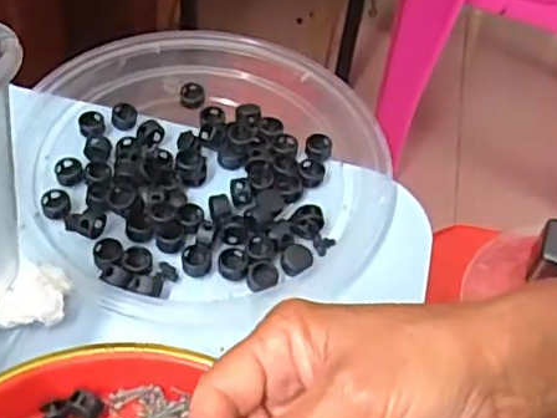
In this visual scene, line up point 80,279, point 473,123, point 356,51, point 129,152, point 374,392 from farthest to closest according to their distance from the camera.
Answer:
point 356,51, point 473,123, point 129,152, point 80,279, point 374,392

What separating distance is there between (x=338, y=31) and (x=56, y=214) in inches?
61.96

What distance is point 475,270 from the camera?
0.750 m

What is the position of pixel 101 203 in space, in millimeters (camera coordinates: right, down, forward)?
(-103, -3, 415)

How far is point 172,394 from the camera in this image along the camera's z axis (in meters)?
0.353

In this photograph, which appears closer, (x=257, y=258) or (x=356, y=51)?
(x=257, y=258)

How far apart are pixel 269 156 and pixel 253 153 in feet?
0.036

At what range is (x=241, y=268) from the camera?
40.9 cm

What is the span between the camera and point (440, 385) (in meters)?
0.260

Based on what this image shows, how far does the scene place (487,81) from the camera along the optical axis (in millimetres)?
1675

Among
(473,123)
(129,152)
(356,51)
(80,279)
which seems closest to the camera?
(80,279)

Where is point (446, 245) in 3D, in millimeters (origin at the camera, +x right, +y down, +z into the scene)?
(169, 36, 763)

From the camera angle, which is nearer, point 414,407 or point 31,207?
point 414,407

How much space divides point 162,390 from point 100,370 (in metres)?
0.032

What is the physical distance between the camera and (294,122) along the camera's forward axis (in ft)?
1.686

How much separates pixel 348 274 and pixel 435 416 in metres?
0.173

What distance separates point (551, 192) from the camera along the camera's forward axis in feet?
5.293

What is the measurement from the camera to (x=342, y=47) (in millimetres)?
1927

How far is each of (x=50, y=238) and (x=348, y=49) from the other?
1620 millimetres

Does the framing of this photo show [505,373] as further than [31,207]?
No

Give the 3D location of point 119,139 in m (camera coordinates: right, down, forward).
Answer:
(-0.102, -0.044, 0.459)

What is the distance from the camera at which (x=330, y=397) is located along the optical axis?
0.255 metres

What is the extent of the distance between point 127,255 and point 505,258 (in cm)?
48.2
